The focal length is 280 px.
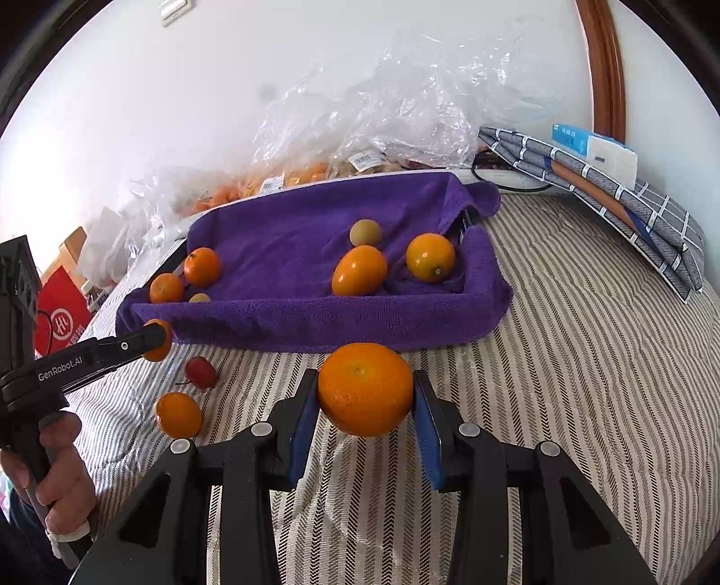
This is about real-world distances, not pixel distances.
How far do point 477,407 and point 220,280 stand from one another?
25.6cm

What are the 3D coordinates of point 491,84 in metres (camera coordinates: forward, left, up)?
(0.193, -0.129, 0.225)

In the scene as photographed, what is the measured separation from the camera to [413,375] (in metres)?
0.114

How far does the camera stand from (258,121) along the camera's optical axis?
0.406m

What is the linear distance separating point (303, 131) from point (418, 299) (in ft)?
1.346

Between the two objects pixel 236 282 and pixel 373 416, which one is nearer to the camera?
pixel 373 416

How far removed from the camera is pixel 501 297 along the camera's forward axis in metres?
0.161

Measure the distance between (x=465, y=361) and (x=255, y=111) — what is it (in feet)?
1.747

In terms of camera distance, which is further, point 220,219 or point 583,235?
point 220,219

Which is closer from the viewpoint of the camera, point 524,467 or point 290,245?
point 524,467

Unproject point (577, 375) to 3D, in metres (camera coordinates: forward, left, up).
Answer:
(0.123, -0.124, -0.040)

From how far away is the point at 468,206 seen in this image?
0.210 m

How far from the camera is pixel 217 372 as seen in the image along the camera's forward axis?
0.179 meters

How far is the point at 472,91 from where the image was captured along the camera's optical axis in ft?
0.727

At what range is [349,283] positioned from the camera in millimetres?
184

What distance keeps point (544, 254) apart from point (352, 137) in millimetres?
319

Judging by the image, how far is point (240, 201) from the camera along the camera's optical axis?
0.342 m

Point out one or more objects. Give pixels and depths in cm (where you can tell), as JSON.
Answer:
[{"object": "purple towel", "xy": [288, 252], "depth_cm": 26.5}, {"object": "small red fruit", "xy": [201, 372], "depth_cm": 16.0}, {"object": "red bag", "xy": [61, 319]}, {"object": "blue-white box", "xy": [594, 150]}, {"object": "folded grey checked cloth", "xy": [629, 212]}]
